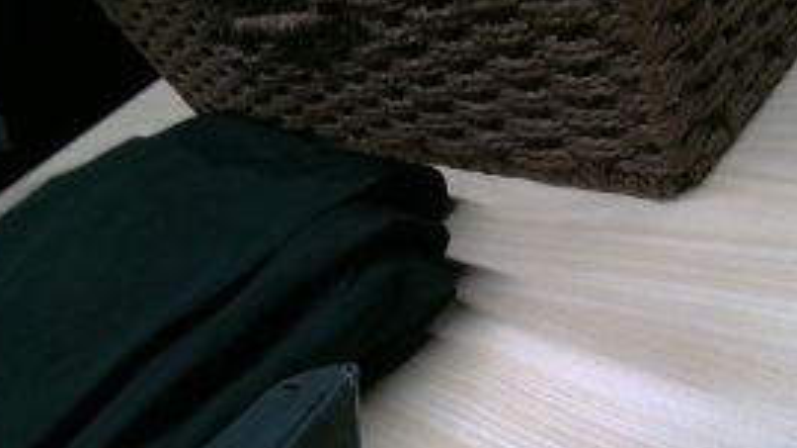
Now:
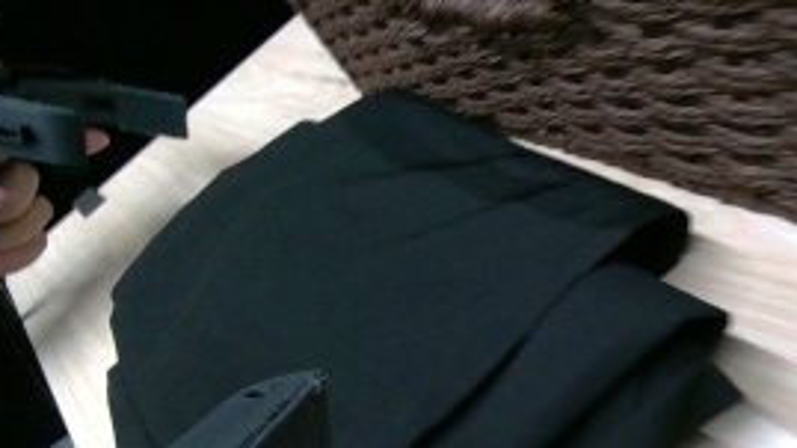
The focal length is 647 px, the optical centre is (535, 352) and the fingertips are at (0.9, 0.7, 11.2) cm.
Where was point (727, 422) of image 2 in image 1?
[458, 326]
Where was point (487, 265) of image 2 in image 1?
[260, 217]
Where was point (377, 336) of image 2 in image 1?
[158, 279]
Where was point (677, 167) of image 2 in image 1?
[443, 146]
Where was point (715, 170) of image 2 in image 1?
[468, 142]
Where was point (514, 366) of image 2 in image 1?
[258, 278]
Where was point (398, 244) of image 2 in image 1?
[192, 213]
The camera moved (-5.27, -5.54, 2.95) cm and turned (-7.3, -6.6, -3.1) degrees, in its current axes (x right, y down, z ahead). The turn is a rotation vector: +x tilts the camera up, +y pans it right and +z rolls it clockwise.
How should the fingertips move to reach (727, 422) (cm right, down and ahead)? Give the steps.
In image 1: (458, 326)
Lens distortion: small
Without the rotation = (458, 326) rotated by (7.3, 6.6, 3.1) degrees = (536, 241)
Parallax in x = 536 - 727 = -191 px
Pixels from centre = 536 - 535 = 1 px
Depth = (focal length × move right - pixels from centre × move ahead) / parallax = (647 × (-5.27) - 1 × 2.95) / (-191) = (-3409.69 - 2.95) / (-191) = -3412.64 / (-191) = 17.9 cm
Right of the camera = (x - centre x) × depth / focal length = (727 - 535) × 17.9 / 647 = 5.3 cm
Down from the camera = (y - centre y) × depth / focal length = (422 - 352) × 17.9 / 647 = 1.9 cm
From the fingertips = (right, down, depth) - fingertips = (5.3, 1.9, 17.9) - (0.9, 0.7, 11.2) = (4.4, 1.2, 6.7) cm
Would the fingertips close on that exact spot? no
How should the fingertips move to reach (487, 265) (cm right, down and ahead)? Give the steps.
In image 1: (260, 217)
Lens distortion: small
Without the rotation = (260, 217) rotated by (7.3, 6.6, 3.1) degrees = (346, 123)
Parallax in y = 123 - 265 = -142 px
Pixels from centre = 123 - 352 = -229 px
Depth = (focal length × move down - pixels from centre × move ahead) / parallax = (647 × (-5.54) - (-229) × 2.95) / (-142) = (-3584.38 - (-675.55)) / (-142) = -2908.83 / (-142) = 20.5 cm
Right of the camera = (x - centre x) × depth / focal length = (487 - 535) × 20.5 / 647 = -1.5 cm
Down from the camera = (y - centre y) × depth / focal length = (265 - 352) × 20.5 / 647 = -2.8 cm
From the fingertips = (right, down, depth) - fingertips = (-1.5, -2.8, 20.5) - (0.9, 0.7, 11.2) = (-2.4, -3.5, 9.3) cm
Would the fingertips close on that exact spot? no
